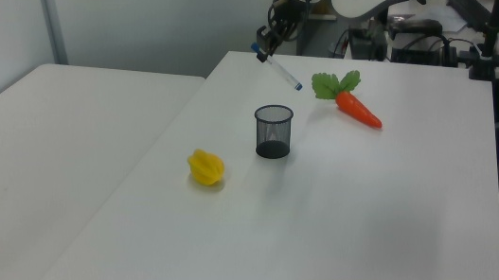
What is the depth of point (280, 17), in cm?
111.5
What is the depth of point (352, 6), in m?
0.935
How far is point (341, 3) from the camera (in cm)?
94.0
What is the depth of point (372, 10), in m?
0.938
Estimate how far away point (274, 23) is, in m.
1.131
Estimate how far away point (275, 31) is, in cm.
114.5
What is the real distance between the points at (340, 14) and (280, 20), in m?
0.180
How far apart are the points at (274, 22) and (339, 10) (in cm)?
20.0
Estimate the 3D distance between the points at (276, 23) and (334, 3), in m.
0.196
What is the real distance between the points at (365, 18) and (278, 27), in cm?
21.7
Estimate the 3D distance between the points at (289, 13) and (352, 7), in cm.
18.7
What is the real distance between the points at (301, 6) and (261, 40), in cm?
10.6
